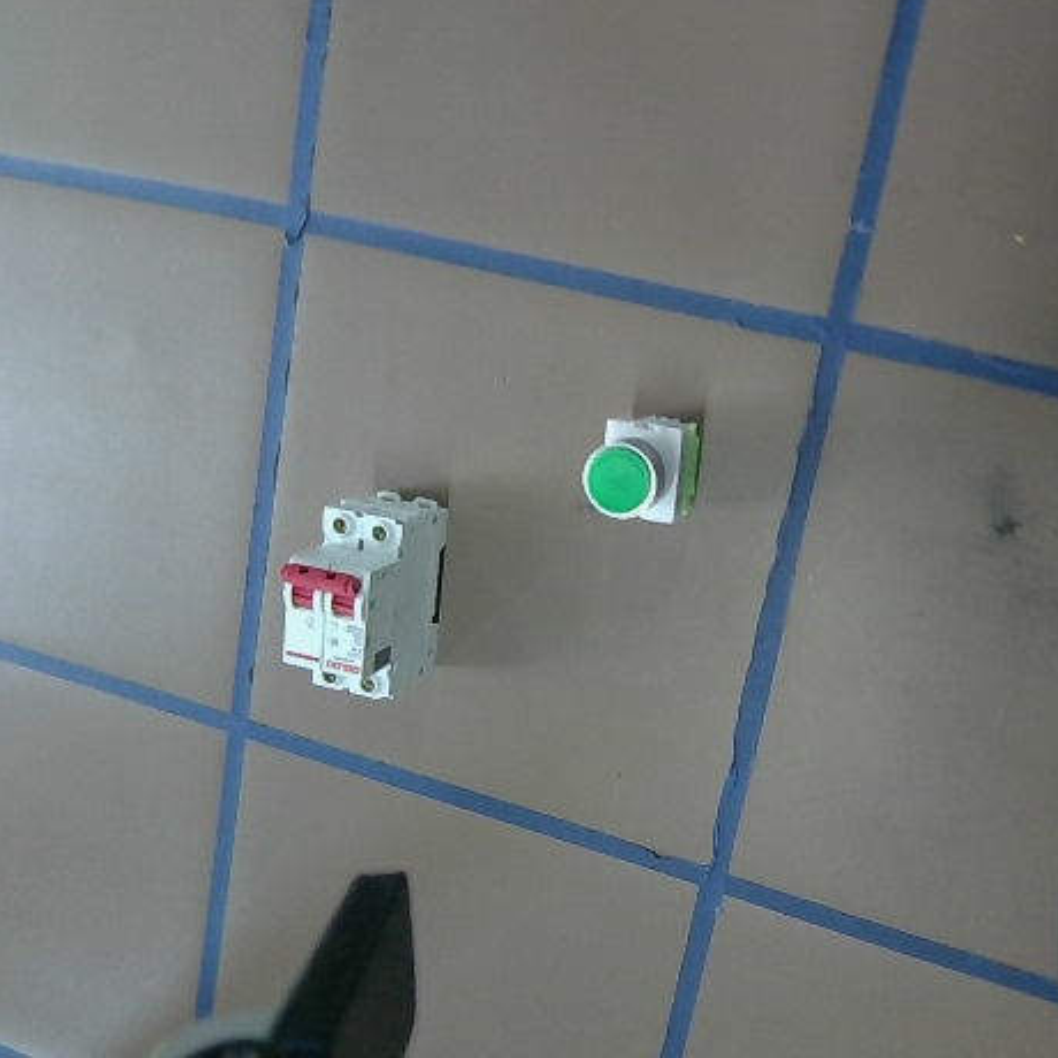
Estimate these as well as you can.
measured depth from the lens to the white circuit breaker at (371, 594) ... 0.41 metres
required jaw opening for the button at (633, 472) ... 0.03 metres
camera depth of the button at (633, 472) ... 0.38 metres
